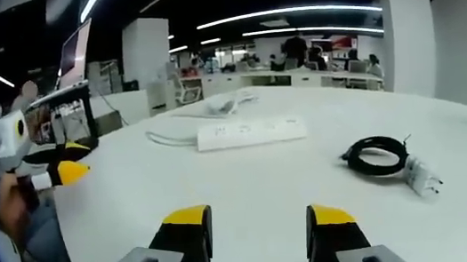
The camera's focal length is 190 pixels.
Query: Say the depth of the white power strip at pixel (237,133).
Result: 32.9 centimeters
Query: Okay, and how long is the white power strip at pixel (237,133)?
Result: 19.8 centimeters
